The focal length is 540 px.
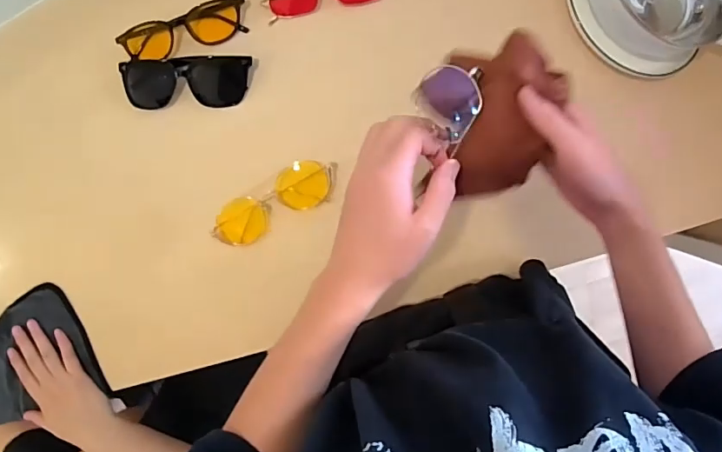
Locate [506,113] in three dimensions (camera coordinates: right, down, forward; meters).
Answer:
(0.098, -0.078, 0.349)

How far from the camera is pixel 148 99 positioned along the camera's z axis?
546mm

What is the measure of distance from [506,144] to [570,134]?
4.7cm

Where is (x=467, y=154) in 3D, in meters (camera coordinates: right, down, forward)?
(0.077, -0.052, 0.380)

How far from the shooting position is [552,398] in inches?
10.52

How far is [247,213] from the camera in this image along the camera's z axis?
1.824ft

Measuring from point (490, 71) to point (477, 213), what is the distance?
239 millimetres

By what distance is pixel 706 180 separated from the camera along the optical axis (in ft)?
1.72

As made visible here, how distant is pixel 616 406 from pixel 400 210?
0.610ft

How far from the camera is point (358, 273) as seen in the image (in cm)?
36.1

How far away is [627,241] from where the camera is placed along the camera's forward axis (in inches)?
13.69

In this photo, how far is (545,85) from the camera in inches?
13.24

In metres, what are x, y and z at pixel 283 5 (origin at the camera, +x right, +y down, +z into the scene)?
(-0.081, -0.232, 0.524)

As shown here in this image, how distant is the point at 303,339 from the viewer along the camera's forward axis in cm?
37.0

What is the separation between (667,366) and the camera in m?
0.33
